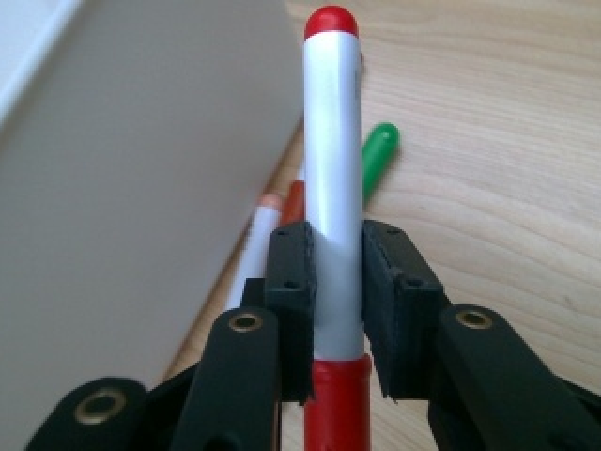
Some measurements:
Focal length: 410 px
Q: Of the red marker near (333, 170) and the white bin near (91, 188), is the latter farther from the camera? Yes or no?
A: Yes.
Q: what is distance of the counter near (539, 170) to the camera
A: Its depth is about 7.8 inches.
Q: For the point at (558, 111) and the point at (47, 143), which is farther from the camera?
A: My answer is the point at (558, 111).
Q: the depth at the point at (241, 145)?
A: I'd say 7.3 inches.
